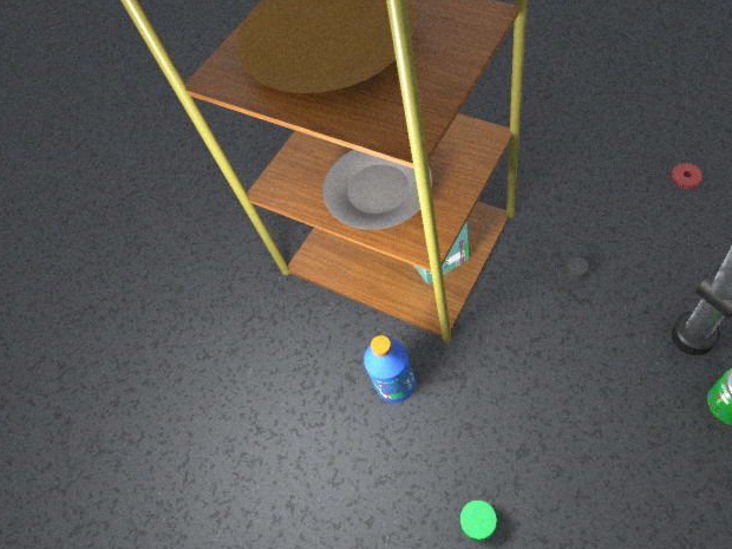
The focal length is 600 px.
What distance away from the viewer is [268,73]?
774 millimetres

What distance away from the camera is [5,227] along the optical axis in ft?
4.642

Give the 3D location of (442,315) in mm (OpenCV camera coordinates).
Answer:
(128, 69, 982)

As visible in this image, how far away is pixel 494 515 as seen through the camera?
890mm

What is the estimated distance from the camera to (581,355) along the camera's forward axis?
3.338ft

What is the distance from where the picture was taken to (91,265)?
1.316 meters

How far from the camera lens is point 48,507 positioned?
1.063 metres

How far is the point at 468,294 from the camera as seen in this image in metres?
1.108

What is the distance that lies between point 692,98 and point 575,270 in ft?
1.791

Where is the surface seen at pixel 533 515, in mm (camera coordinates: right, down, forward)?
(260, 373, 907)

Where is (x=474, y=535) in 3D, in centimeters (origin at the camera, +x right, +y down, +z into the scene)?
(16.3, 38.9, 88.2)

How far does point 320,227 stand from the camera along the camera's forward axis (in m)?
0.954

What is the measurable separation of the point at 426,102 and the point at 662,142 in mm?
747

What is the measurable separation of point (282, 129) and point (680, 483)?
3.592 ft

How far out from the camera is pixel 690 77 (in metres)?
1.292
